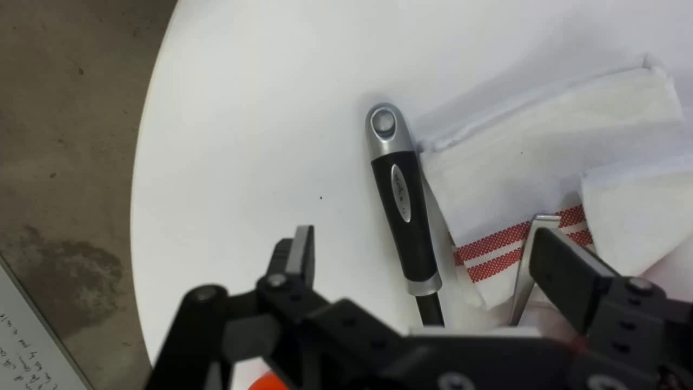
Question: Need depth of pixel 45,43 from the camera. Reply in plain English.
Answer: From the lens, pixel 45,43 is about 1074 mm away.

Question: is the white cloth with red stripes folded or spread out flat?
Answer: Folded over

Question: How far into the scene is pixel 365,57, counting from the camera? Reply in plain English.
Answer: The camera depth at pixel 365,57 is 256 mm.

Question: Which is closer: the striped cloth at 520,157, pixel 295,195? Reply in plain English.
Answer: Of the striped cloth at 520,157 and pixel 295,195, the shallower in depth is the striped cloth at 520,157.

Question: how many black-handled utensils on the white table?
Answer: Just one

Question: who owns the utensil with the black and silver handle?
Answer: Can't tell who owns it from the photo.

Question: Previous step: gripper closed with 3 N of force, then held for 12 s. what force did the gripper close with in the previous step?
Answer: It closed with 3 N of force.

